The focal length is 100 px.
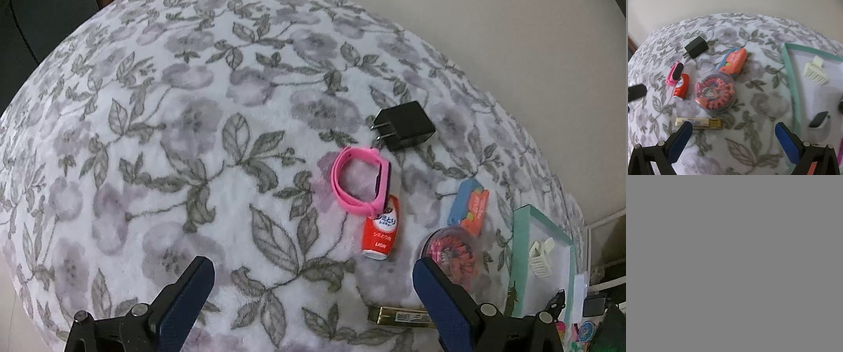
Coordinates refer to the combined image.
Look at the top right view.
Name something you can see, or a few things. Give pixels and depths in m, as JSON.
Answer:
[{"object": "gold bar", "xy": [698, 123], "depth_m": 0.139}]

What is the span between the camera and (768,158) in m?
0.12

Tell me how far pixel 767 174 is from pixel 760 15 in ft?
1.57

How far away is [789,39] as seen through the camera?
0.761 feet

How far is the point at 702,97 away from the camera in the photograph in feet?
0.49

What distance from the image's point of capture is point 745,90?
179mm

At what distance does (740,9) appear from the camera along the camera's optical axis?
33.2 cm

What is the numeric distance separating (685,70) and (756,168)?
25.3 cm

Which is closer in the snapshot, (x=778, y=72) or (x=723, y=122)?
(x=723, y=122)

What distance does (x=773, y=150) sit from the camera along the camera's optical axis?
12.5 cm

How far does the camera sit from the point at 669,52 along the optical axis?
0.28m

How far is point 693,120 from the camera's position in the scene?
5.59 inches

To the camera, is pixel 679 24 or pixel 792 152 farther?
pixel 679 24

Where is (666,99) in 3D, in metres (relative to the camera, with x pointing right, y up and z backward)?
(-0.160, -0.025, -0.190)

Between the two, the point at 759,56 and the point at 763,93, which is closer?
the point at 763,93

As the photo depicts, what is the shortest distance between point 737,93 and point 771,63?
98 millimetres

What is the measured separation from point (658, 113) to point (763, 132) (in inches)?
8.91

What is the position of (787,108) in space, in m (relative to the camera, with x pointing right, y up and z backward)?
(0.090, -0.035, -0.154)
